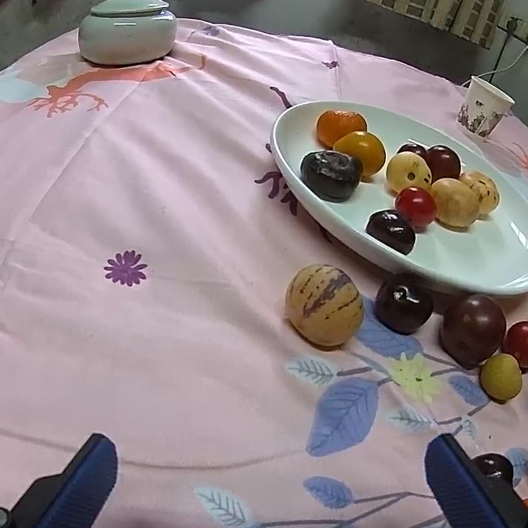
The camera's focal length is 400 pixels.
Suppose the image were accidentally flipped horizontally. Would the dark cherry-like fruit at 404,306 then show up to the right or left of the paper cup at 488,104? Return JSON.
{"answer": "right"}
If a gripper carried one of them right in front of its camera, which would leave less of the scene visible, the paper cup at 488,104 or the small yellow fruit at 502,373? Return JSON.
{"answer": "the paper cup"}
Of the small yellow fruit at 502,373 or the dark cherry-like fruit at 404,306, which one would someone be wrong to call the one on the right in this photo? Return JSON.
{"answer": "the dark cherry-like fruit"}
If the arm's fingers were set just wide enough for the paper cup at 488,104, would they be too wide for the small yellow fruit at 502,373? Return JSON.
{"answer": "yes"}
